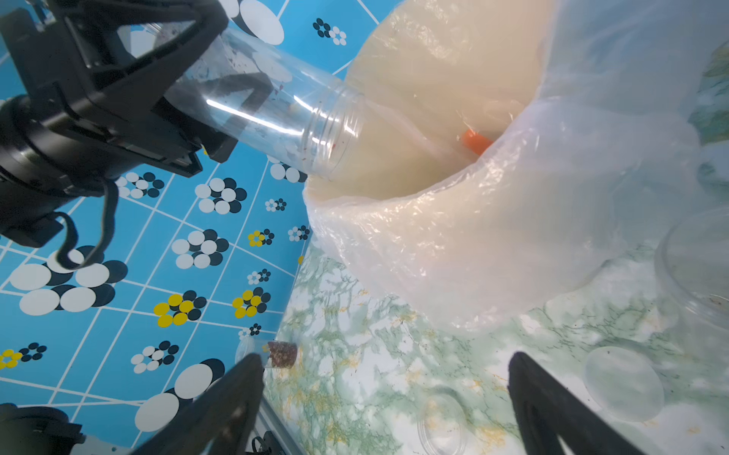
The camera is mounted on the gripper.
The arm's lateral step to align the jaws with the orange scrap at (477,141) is 0.123 metres right.
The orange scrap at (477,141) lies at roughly 0.324 metres from the camera.
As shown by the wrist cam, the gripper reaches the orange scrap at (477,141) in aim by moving up.
